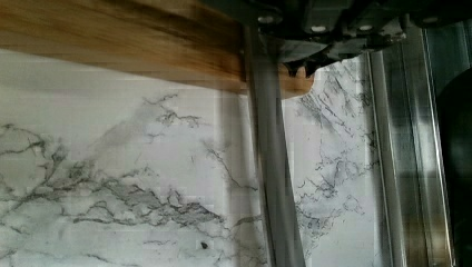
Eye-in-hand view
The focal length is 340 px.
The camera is 14.4 cm above the countertop.
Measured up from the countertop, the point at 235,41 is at 2.0 cm.
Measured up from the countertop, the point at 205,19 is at 2.0 cm.
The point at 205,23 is 2.0 cm above the countertop.
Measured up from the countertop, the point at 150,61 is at 1.9 cm.
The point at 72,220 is 0.0 cm above the countertop.
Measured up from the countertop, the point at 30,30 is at 1.9 cm.
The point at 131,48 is 1.9 cm above the countertop.
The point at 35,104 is 0.0 cm above the countertop.
